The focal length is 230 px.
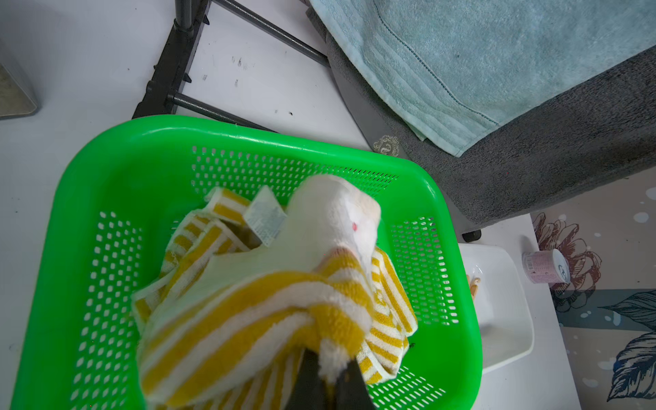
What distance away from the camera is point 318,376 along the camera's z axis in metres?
0.066

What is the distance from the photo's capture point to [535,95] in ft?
0.770

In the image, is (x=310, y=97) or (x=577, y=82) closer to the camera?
(x=577, y=82)

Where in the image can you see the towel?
(248,308)

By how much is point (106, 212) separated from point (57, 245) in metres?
0.033

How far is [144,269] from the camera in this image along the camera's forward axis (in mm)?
207

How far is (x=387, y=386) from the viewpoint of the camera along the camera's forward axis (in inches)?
9.97

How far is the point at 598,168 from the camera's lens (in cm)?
25.8

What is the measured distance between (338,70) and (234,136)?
0.259 meters

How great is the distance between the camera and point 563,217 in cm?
68.7

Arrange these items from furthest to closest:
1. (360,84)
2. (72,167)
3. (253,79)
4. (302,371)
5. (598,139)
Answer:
(360,84) > (253,79) > (598,139) > (72,167) > (302,371)

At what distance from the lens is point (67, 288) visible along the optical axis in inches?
4.92

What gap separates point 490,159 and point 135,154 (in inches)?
15.27

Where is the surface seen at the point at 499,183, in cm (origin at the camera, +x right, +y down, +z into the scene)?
(24.2, -2.2, 32.3)

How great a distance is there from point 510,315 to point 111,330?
22.79 inches

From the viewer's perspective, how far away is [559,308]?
64.3 centimetres

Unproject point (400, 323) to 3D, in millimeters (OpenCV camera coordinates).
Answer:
(97, 151, 302)

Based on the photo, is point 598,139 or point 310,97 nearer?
point 598,139
